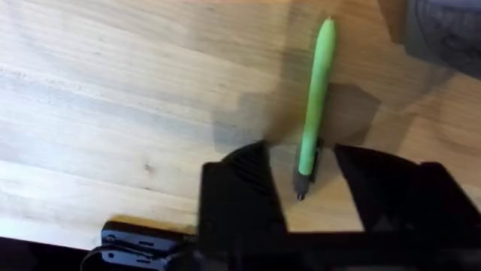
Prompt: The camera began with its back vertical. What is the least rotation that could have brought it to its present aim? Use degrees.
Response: 54

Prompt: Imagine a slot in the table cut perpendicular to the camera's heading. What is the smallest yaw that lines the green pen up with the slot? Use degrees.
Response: 89

